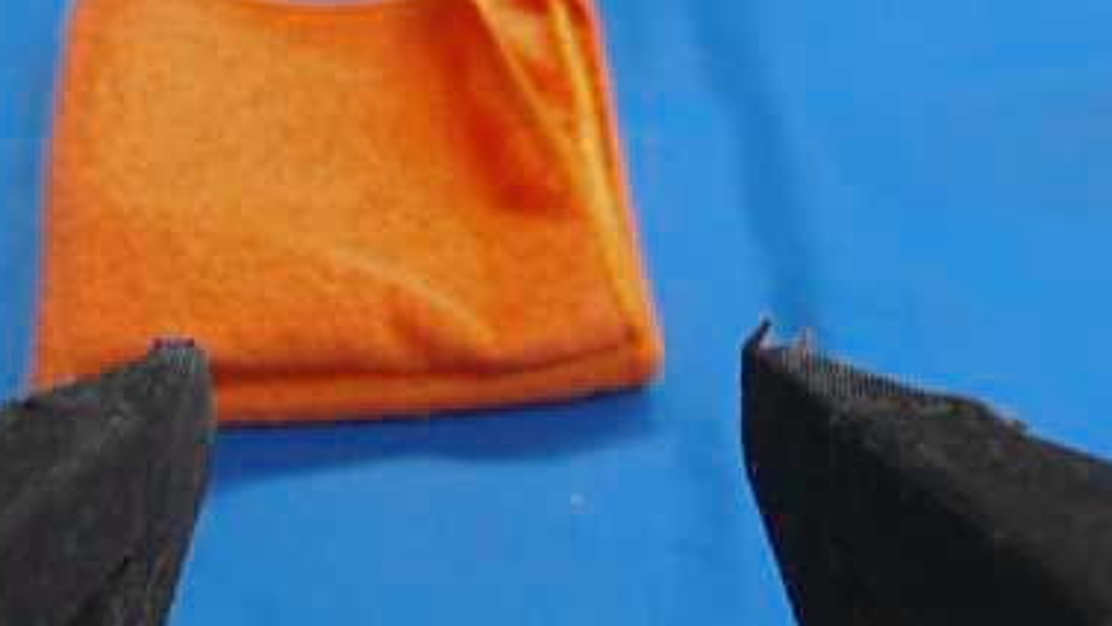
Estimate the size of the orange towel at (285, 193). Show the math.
Physical size ≈ 14.2 cm
Edge pixels: (48, 206), (621, 175)
Size in the image = √((621 - 48)² + (206 - 175)²) = 574 px
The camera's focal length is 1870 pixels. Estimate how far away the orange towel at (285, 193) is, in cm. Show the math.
Distance from the camera = focal length · physical size / size in the image = 1870 · 14.2 / 574 = 46.3 cm
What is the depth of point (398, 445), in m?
0.42
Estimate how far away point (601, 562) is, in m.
0.40
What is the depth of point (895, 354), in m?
0.44
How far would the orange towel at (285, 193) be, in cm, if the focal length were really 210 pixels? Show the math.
Distance from the camera = focal length · physical size / size in the image = 210 · 14.2 / 574 = 5.2 cm
